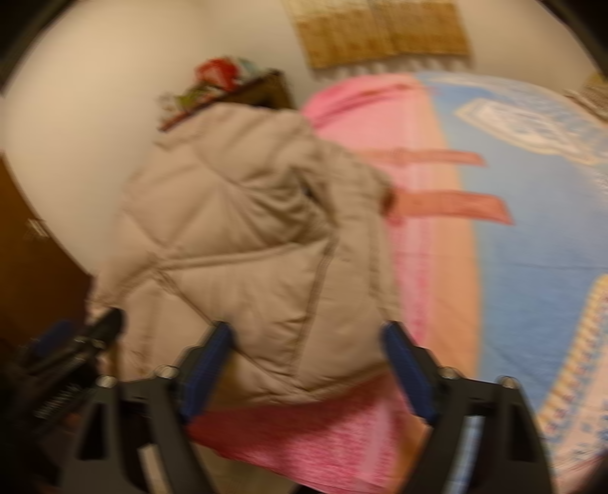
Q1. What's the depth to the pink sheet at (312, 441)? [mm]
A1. ~134 mm

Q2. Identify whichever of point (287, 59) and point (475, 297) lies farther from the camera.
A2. Point (287, 59)

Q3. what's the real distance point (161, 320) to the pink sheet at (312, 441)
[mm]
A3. ~134 mm

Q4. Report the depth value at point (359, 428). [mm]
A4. ~131 mm

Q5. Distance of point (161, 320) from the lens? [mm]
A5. ~113 mm

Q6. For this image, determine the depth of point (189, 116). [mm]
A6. ~1285 mm

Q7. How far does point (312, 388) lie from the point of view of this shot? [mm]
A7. ~107 mm

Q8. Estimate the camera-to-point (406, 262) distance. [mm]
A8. ~192 mm

